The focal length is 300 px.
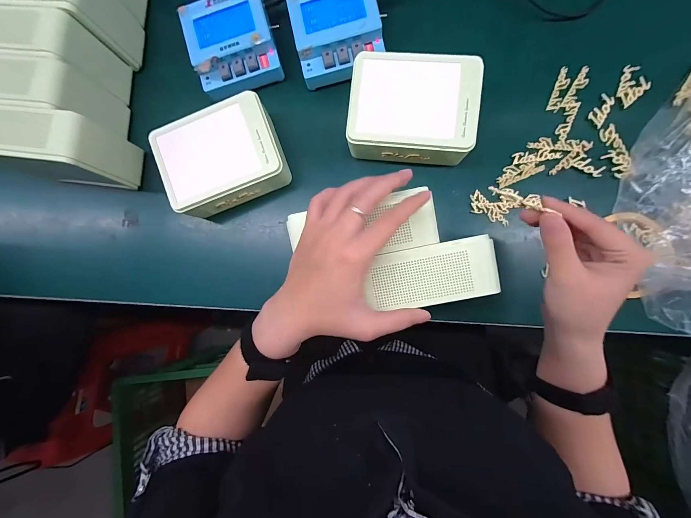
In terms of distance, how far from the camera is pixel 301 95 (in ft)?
1.303

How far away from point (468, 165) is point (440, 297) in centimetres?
19.7

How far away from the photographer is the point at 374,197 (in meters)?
0.242

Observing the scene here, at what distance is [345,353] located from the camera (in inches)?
20.18

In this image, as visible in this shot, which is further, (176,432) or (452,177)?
(452,177)

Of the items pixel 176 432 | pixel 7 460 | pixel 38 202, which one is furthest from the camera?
pixel 7 460

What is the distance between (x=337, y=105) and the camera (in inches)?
15.38

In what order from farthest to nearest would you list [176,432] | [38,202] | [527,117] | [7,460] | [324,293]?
[7,460] > [38,202] > [527,117] > [176,432] > [324,293]

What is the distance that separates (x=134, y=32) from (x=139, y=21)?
0.021 meters

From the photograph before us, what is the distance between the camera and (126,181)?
38.6 cm

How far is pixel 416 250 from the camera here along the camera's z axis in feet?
0.900

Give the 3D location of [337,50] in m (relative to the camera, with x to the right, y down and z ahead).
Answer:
(-0.009, -0.247, 0.358)

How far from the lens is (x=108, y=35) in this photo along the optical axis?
0.362 metres

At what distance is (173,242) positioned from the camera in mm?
405

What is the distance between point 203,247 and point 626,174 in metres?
0.515

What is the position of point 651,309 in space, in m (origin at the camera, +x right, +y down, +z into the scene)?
(0.312, 0.052, 0.308)

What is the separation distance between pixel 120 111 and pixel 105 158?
8.5 cm

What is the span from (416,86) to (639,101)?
0.861ft

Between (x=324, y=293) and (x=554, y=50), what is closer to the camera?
(x=324, y=293)

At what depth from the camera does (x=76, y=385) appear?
699 mm

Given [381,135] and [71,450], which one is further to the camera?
[71,450]

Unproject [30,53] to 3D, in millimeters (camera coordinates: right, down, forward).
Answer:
(-336, -219, 320)

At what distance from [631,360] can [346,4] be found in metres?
1.051
